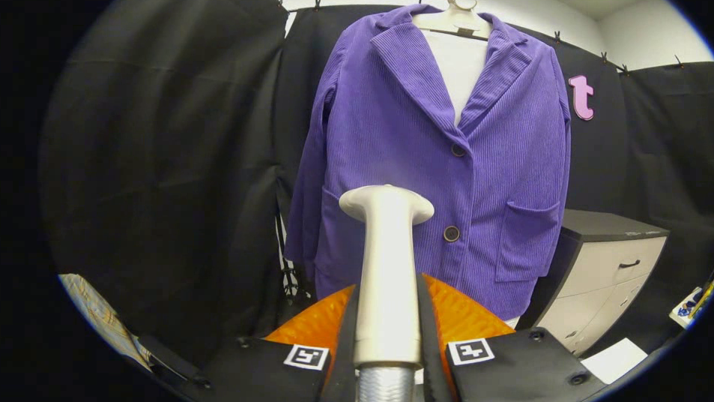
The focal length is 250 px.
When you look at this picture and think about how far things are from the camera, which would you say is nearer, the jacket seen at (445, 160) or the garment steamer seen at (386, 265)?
the garment steamer
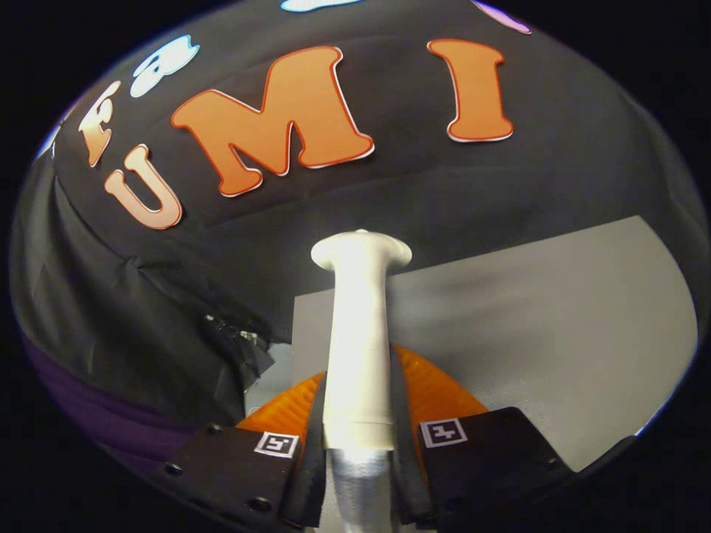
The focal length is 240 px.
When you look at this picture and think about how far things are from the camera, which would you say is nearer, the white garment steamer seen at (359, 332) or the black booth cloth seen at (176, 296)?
the white garment steamer
